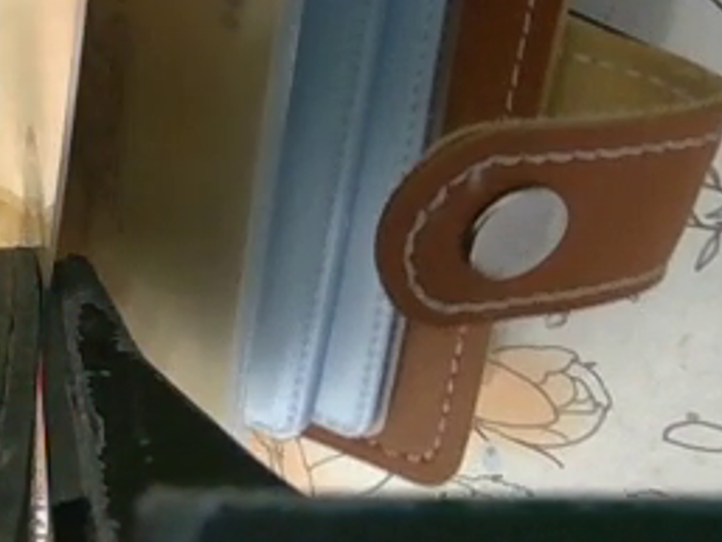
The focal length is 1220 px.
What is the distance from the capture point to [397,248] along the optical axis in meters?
0.117

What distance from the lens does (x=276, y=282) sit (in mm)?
144

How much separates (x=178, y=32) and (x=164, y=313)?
36 mm

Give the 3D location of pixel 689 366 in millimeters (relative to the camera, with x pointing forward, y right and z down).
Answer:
(164, 38, 11)

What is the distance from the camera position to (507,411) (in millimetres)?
175

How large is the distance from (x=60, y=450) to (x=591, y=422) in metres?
0.098

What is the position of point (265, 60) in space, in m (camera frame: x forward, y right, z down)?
(0.131, -0.010, -0.023)

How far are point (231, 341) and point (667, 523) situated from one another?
115 millimetres

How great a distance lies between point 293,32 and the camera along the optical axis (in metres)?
0.129

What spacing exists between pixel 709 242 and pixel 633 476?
0.118ft

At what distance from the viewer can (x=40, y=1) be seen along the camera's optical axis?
133mm

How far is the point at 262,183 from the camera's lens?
5.41 inches

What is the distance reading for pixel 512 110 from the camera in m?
0.132

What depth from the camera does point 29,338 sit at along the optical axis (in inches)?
4.25

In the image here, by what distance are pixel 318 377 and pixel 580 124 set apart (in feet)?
0.167

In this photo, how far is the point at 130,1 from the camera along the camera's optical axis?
0.436 ft

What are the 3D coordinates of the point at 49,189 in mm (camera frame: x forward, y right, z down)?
(134, -35, -9)
